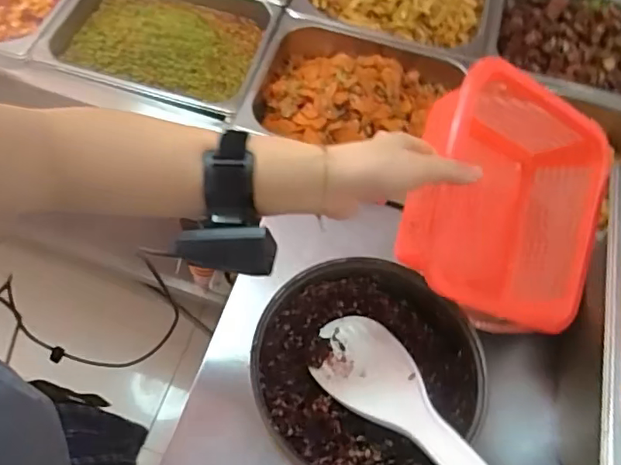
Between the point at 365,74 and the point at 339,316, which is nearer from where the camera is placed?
the point at 339,316

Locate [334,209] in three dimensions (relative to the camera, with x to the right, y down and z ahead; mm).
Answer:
(17, -16, 391)

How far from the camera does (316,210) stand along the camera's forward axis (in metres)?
0.395

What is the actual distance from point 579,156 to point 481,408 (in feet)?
0.931

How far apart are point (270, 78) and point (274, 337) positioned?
44.6 cm

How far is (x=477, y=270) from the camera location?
1.691 feet

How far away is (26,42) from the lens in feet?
2.488

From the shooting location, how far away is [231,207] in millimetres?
376

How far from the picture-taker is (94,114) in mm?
352

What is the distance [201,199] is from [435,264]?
0.726 ft

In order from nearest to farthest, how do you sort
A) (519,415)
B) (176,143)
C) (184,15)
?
(176,143), (519,415), (184,15)

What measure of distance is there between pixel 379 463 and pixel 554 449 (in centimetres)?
21.8

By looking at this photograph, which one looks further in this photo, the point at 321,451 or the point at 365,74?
the point at 365,74

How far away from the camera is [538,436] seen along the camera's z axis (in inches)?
22.88

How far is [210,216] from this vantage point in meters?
0.382

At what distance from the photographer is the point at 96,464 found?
1.801 feet

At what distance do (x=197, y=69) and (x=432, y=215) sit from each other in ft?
1.588

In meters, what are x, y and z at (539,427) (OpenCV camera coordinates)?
(0.243, 0.208, 0.585)

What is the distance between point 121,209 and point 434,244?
0.268 meters

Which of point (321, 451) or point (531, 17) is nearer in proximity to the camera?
point (321, 451)

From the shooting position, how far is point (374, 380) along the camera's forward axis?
50.0cm

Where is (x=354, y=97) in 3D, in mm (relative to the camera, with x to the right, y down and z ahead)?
(59, -187, 749)

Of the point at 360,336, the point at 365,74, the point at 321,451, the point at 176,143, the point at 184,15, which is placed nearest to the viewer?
the point at 176,143
